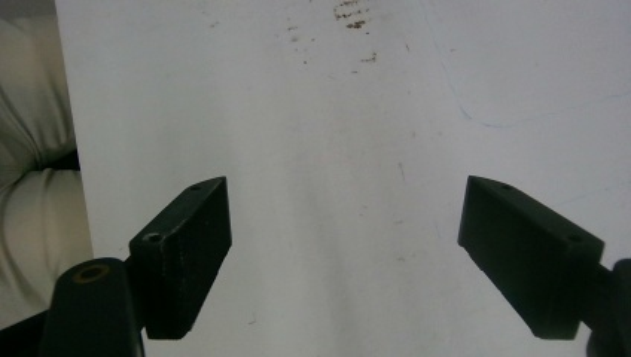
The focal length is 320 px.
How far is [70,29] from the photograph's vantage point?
0.853 ft

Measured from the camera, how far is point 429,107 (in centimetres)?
26.3

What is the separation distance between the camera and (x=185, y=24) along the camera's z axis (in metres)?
0.265

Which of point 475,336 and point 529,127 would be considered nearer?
point 475,336

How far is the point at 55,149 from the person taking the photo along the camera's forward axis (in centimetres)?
42.2

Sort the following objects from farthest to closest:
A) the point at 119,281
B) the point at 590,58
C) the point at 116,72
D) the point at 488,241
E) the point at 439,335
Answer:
the point at 590,58, the point at 116,72, the point at 439,335, the point at 488,241, the point at 119,281

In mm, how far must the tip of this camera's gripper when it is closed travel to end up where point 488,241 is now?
47

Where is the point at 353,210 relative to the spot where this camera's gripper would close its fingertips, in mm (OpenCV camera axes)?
(20, 18, 132)

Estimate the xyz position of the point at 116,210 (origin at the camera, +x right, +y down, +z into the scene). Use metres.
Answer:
(-0.145, 0.024, 0.236)

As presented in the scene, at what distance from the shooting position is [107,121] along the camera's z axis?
0.813 feet

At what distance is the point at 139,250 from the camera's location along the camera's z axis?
0.216ft

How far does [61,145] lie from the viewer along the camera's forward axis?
422 mm

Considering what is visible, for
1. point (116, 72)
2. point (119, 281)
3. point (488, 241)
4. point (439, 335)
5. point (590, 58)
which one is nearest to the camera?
point (119, 281)

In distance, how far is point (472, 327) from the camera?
23.4 cm

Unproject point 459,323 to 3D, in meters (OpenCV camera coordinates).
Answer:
(0.105, 0.106, 0.234)

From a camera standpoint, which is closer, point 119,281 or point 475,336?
point 119,281

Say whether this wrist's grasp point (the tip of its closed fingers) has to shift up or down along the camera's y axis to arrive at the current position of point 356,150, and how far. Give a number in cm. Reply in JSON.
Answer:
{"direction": "up", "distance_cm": 2.8}

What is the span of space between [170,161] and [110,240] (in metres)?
0.070

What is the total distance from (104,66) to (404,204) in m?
0.259

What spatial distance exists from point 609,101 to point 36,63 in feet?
1.930

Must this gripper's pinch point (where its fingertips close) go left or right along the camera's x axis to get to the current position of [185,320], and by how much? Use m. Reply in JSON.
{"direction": "left", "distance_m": 0.038}

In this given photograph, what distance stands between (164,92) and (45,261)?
254 mm

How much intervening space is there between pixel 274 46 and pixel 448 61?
14.6cm

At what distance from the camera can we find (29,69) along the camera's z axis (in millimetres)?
375

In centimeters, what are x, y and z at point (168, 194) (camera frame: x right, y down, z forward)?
(-10.8, 1.2, 24.0)

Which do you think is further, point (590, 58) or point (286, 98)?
point (590, 58)

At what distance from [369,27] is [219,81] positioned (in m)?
0.133
